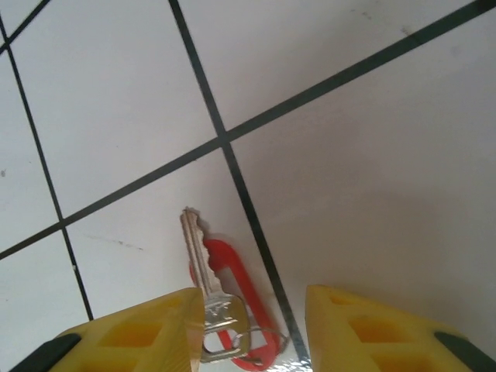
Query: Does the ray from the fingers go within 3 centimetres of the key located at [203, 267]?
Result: Yes.
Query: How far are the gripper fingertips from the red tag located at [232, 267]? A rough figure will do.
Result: 2 centimetres in a straight line.
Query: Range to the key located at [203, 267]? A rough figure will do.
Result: Depth: 11 centimetres.
